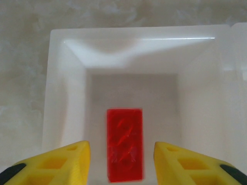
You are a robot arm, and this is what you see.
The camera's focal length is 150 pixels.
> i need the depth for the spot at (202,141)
Around 11.8 cm
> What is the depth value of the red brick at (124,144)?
Around 11.3 cm
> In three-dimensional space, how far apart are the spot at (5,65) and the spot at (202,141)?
Around 23.1 cm
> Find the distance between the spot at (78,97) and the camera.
Around 13.1 cm
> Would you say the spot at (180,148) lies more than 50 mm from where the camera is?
Yes
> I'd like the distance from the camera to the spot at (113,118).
Around 11.7 cm
